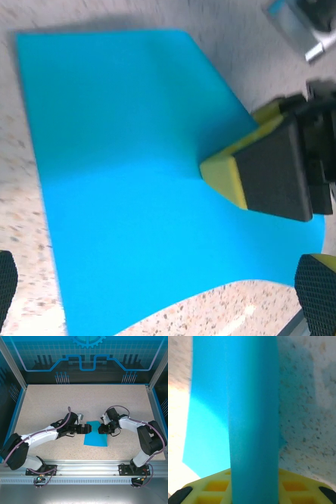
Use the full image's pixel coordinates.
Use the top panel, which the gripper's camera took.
Moving straight along its axis, the tool tip reaches the level of the sheet seen at <128, 196> after 0.097m.
With respect to the gripper tips, the lateral displacement of the sheet seen at <128, 196> is 0.018m to the left.
